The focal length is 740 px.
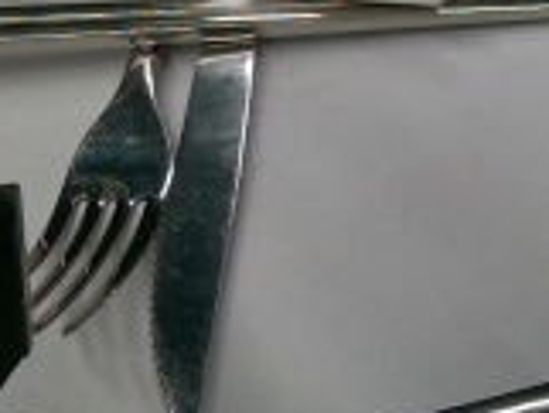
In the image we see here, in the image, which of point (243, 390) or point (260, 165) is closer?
point (243, 390)

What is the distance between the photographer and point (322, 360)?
0.13 meters

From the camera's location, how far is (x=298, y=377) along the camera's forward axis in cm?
13.3

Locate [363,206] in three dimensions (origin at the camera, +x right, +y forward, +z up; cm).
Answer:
(1.8, 15.0, 0.0)

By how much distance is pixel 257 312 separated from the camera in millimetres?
141

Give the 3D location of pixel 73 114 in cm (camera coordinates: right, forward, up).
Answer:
(-4.7, 17.6, 2.2)

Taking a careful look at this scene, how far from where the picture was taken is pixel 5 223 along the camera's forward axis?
81 mm

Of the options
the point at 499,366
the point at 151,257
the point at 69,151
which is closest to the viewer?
the point at 499,366

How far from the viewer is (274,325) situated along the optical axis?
0.14 metres

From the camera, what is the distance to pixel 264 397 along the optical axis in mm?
132

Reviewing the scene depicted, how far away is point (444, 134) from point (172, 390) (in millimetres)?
76

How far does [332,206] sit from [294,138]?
0.02 meters

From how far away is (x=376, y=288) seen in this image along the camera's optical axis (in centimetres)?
14.0

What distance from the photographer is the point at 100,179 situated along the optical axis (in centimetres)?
16.1

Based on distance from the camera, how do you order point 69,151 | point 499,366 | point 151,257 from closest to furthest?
point 499,366 < point 151,257 < point 69,151

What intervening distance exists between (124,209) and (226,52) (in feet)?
0.15

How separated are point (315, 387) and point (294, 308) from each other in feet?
0.05

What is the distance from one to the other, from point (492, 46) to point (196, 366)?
0.323 ft

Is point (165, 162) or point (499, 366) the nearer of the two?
point (499, 366)

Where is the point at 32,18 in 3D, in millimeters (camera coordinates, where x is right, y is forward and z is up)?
(-58, 178, 45)

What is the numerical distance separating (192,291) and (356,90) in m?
0.06

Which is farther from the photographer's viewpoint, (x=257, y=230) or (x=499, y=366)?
(x=257, y=230)

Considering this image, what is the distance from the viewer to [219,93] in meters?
0.17
